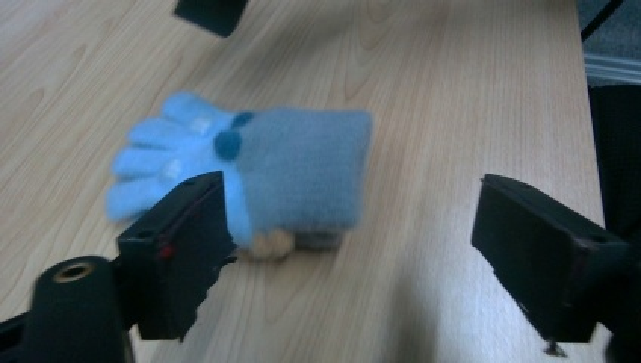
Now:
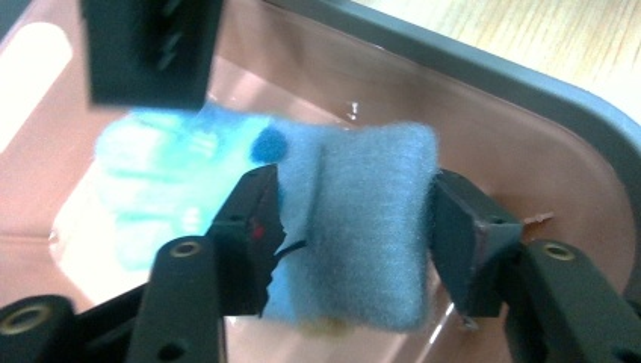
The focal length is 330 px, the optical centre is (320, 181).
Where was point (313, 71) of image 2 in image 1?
out of view
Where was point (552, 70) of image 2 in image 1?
out of view
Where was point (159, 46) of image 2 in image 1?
moved
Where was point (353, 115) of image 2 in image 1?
out of view
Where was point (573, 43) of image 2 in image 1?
out of view
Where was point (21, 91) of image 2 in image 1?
out of view
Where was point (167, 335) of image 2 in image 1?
on the gripper
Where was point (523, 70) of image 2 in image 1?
out of view
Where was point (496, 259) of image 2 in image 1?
on the gripper
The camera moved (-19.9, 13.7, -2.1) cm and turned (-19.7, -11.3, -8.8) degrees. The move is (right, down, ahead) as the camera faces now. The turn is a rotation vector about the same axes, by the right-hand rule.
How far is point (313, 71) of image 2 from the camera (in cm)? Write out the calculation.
In image 1: out of view, so can't triangulate
Estimated depth ≈ 15.8 cm
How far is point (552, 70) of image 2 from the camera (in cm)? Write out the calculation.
In image 1: out of view, so can't triangulate
Estimated depth ≈ 17.1 cm
